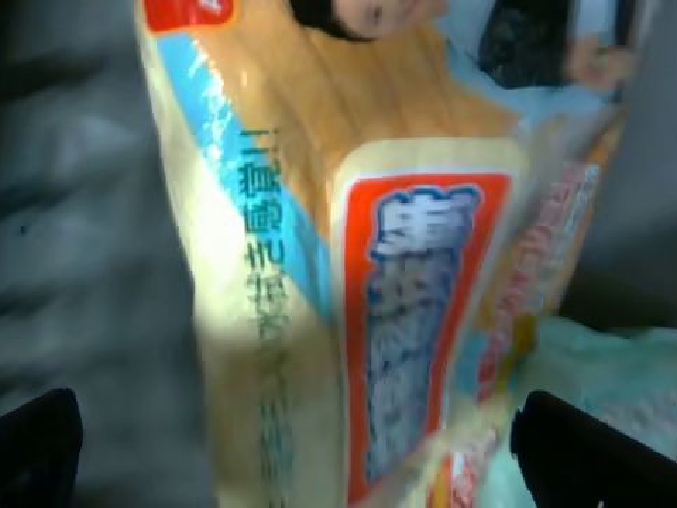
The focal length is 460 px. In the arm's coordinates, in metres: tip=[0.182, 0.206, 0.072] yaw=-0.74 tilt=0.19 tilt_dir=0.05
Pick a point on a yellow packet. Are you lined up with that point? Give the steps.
Yellow packet: at (292, 282)
Spot straight below the gripper: (288, 406)
Error right in the picture ≈ 0.001 m
Error up in the picture ≈ 0.028 m
Picture right, in the arm's axes = (cos(yaw), sin(yaw)) = (cos(-0.74), sin(-0.74)) = (0.738, -0.674)
Picture up, in the arm's axes = (-sin(yaw), cos(yaw)) = (0.674, 0.738)
Move = error right × picture right + error up × picture up = 0.001 × (0.738, -0.674) + 0.028 × (0.674, 0.738) = (0.020, 0.020) m
New position = tip + move = (0.182, 0.206) + (0.020, 0.020) = (0.202, 0.226) m
Distance to move = √(0.020² + 0.020²) = 0.028 m
Lined up (within 0.02 m)? 0.028 ≥ 0.02, so no
